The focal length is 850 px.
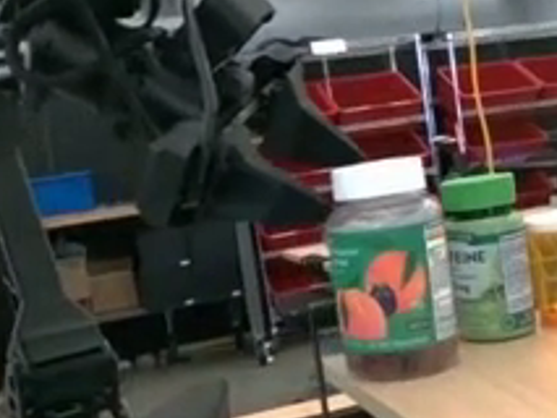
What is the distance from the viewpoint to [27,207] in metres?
0.746

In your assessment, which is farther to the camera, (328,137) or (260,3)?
(328,137)

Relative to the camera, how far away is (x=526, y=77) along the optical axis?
4.797 m

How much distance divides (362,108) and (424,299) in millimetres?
4239

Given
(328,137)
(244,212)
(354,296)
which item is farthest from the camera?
(328,137)

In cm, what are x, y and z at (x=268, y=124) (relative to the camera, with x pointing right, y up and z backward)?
(-0.6, 5.5, -56.7)

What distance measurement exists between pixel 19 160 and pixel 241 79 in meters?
0.313

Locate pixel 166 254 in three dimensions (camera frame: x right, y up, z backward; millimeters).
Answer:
(-533, -226, -4081)

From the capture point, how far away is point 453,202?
19.28 inches

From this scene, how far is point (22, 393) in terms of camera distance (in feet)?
2.210

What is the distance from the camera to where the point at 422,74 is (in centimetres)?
477.8

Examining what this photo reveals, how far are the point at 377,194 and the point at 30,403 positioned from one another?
37.6 centimetres

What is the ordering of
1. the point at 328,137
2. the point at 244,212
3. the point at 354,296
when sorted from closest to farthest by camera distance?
the point at 354,296 < the point at 244,212 < the point at 328,137

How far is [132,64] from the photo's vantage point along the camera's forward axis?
51.1 cm

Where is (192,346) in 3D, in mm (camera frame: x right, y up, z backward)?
(-448, -726, -4431)

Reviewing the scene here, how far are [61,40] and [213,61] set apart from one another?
0.094 m

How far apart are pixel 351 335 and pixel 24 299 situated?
1.111ft

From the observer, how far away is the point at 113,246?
4208 mm

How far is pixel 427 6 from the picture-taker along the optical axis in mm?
5357

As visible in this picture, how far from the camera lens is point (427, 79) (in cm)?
473.3

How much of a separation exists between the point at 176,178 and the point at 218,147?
3.1cm

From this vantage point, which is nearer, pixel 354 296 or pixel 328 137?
pixel 354 296

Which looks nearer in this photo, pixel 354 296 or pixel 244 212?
pixel 354 296
